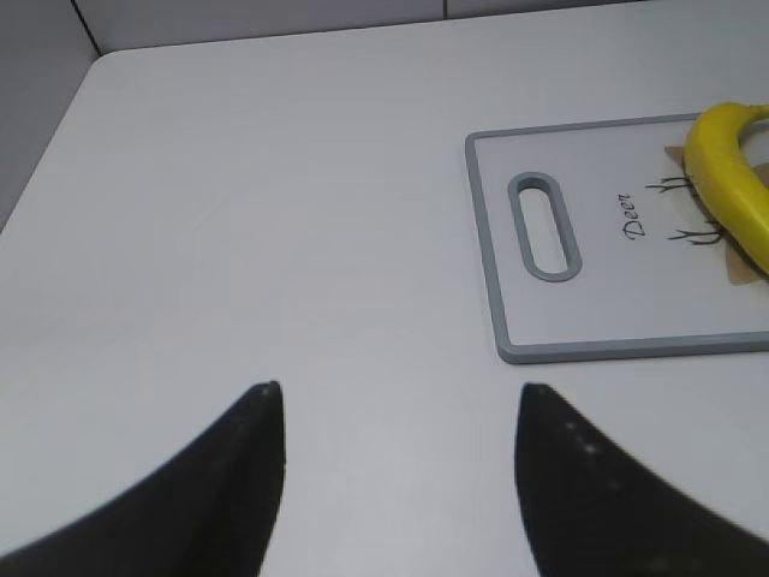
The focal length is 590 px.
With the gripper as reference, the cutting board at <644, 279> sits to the right.
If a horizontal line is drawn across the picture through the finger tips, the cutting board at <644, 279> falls above it.
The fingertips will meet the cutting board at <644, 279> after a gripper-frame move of 17.1 centimeters to the right, 7.8 centimeters down and 27.2 centimeters forward.
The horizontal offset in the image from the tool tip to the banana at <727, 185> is 22.9 centimeters to the right.
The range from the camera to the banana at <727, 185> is 40.5 centimeters.
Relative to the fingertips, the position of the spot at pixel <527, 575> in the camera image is lower.
